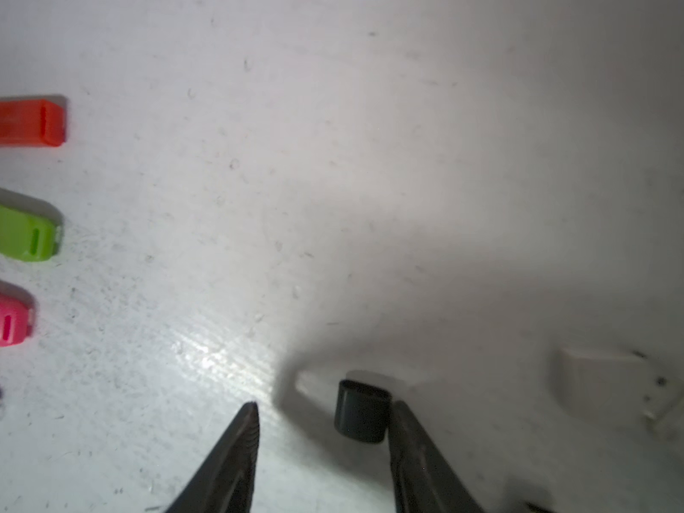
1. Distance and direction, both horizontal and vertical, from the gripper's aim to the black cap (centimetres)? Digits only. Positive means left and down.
-1.3, -0.8
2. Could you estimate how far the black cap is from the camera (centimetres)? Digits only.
9.1
